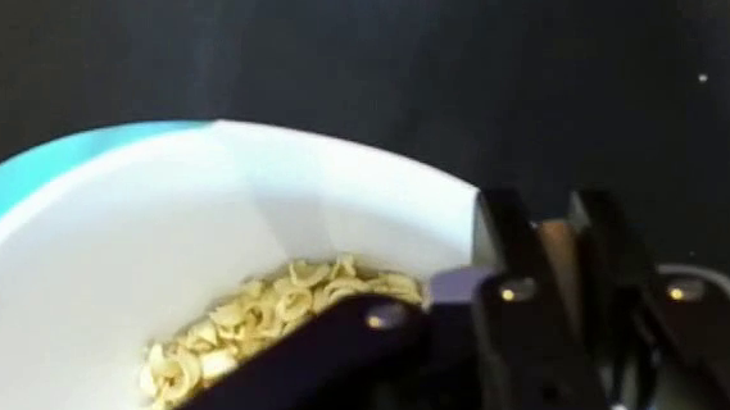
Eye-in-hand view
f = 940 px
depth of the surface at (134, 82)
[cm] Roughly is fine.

49 centimeters, roughly.

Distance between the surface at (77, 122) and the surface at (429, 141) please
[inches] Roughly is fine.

Best guess: 7 inches.

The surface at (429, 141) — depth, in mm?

Estimated at 460 millimeters.

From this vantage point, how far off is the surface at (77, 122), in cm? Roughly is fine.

49 centimeters, roughly.

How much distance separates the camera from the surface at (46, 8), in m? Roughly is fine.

Roughly 0.50 meters.

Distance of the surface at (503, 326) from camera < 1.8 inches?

no

